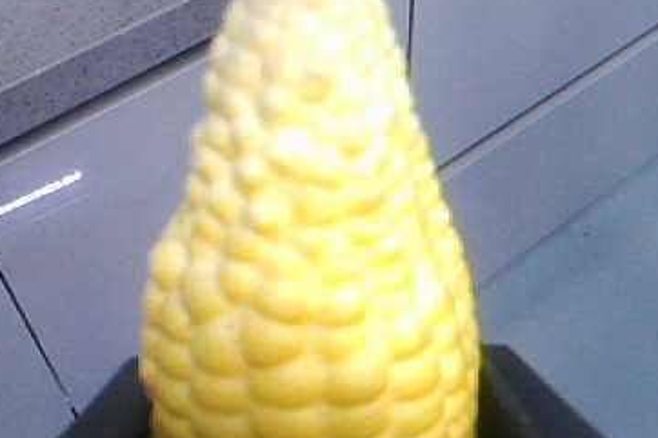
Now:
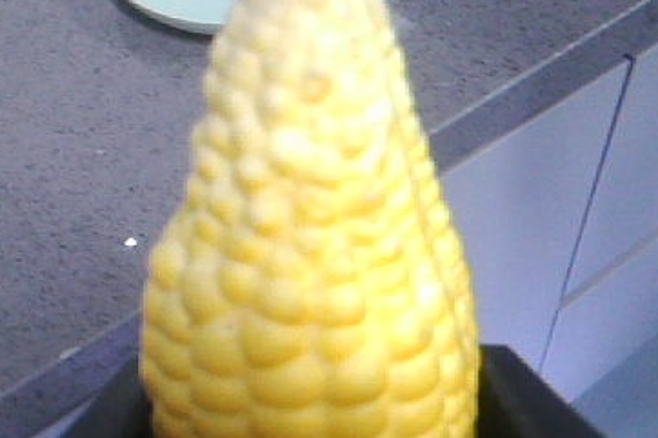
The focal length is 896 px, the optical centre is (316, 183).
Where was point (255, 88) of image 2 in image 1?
moved
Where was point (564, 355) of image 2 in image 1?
hidden
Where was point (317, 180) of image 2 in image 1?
moved
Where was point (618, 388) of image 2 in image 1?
[498, 300]
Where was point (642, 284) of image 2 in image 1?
[498, 190]
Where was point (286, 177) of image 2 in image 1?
moved
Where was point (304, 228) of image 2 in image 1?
moved
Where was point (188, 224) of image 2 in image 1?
moved
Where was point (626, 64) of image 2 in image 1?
out of view
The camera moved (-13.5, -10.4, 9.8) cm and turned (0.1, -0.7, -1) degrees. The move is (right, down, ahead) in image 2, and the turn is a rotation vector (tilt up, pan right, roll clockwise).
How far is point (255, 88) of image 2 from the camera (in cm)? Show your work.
Match in image 1: it moved, so can't triangulate
Depth ≈ 8.3 cm
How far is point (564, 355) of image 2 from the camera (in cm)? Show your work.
Match in image 1: hidden, so can't triangulate
Depth ≈ 103.9 cm
